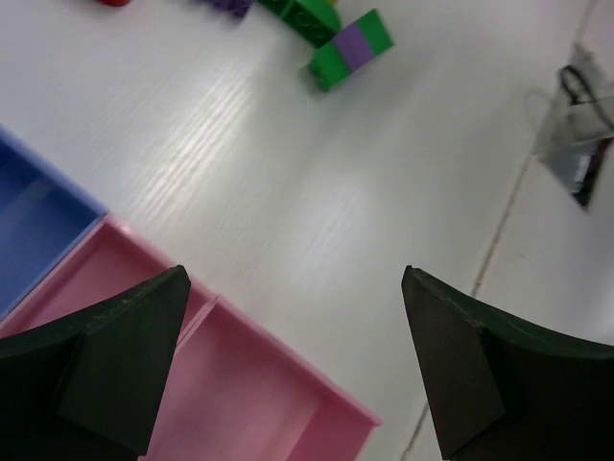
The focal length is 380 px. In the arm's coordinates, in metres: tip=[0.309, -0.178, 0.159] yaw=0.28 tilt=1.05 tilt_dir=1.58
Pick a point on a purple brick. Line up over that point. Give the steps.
Purple brick: pixel (350, 42)
Spot straight below the gripper: (218, 277)
Error right in the picture ≈ 0.090 m
Error up in the picture ≈ 0.185 m
Picture right, in the arm's axes = (cos(yaw), sin(yaw)) = (cos(0.28), sin(0.28)) = (0.961, 0.276)
Picture up, in the arm's axes = (-sin(yaw), cos(yaw)) = (-0.276, 0.961)
Move = error right × picture right + error up × picture up = 0.090 × (0.961, 0.276) + 0.185 × (-0.276, 0.961) = (0.035, 0.203) m
New position = tip + move = (0.309, -0.178) + (0.035, 0.203) = (0.344, 0.025) m
Length of the move = √(0.035² + 0.203²) = 0.206 m
Already lined up (within 0.02 m)? 0.206 ≥ 0.02, so no
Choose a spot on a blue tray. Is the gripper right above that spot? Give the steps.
Blue tray: pixel (48, 213)
Spot straight below the gripper: (218, 277)
Error right in the picture ≈ -0.113 m
Error up in the picture ≈ 0.043 m
Picture right, in the arm's axes = (cos(yaw), sin(yaw)) = (cos(0.28), sin(0.28)) = (0.961, 0.276)
Picture up, in the arm's axes = (-sin(yaw), cos(yaw)) = (-0.276, 0.961)
Move = error right × picture right + error up × picture up = -0.113 × (0.961, 0.276) + 0.043 × (-0.276, 0.961) = (-0.120, 0.010) m
New position = tip + move = (0.309, -0.178) + (-0.120, 0.010) = (0.189, -0.168) m
Length of the move = √((-0.120)² + 0.010²) = 0.120 m
Lined up (within 0.02 m)? 0.120 ≥ 0.02, so no
